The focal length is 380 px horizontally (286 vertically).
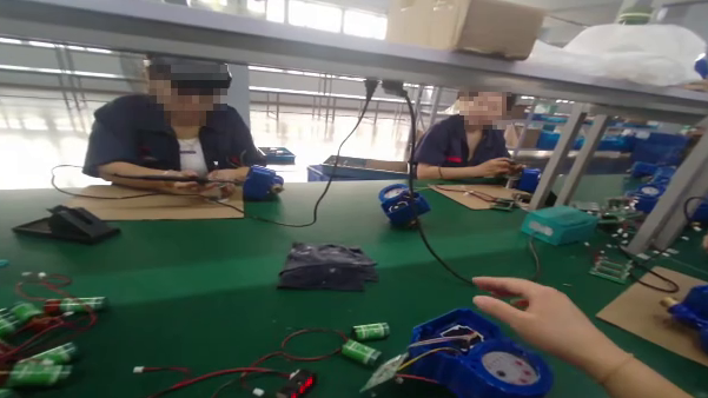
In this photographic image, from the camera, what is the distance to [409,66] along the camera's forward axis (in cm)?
47.7

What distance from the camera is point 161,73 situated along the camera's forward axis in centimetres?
109.9

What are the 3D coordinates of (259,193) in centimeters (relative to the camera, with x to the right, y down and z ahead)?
(-26.5, -1.7, 109.1)

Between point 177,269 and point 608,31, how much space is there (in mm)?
897

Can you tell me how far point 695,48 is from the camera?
2.040 feet

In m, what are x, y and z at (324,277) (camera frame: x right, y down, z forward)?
(-0.050, 0.180, 0.635)

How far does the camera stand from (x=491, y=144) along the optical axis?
167.9cm

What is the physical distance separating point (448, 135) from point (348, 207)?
779 mm

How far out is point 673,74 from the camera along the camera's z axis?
0.53m

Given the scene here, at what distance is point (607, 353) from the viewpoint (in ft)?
0.90

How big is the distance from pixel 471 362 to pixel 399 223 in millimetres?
611

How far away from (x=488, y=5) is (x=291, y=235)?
2.104 feet

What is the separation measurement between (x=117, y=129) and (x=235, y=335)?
2.952 ft

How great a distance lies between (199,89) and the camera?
3.562 feet

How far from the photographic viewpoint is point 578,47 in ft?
2.08

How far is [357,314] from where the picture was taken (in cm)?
55.3

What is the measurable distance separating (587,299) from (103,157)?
1209mm

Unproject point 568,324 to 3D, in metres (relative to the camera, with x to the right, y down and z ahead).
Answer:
(0.182, 0.142, 0.300)
